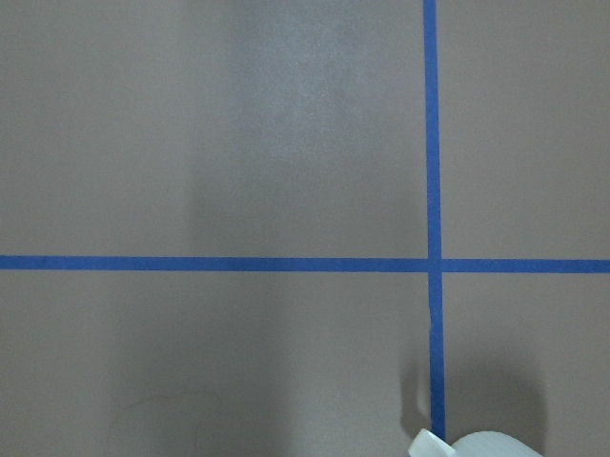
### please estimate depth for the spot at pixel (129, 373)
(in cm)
I'd say 31.0 cm.

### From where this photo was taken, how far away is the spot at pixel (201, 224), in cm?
Approximately 32.3 cm.

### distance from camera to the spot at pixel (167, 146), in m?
It's about 0.329 m away.

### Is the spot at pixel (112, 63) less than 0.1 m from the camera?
No.

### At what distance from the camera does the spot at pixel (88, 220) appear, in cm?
Maybe 32.2 cm.

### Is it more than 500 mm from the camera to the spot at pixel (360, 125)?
No.

